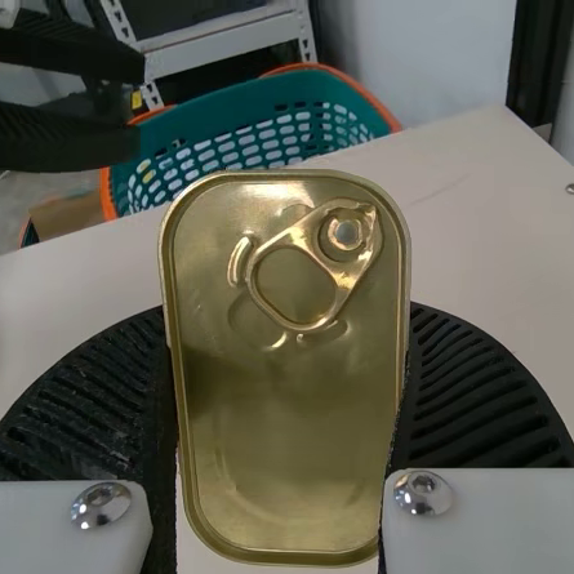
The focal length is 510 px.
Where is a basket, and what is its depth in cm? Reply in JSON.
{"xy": [301, 112], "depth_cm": 78.6}
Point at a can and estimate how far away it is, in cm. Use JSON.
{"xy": [284, 263], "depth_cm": 10.1}
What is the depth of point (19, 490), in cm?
6.3
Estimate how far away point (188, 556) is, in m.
0.308
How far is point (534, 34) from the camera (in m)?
0.471
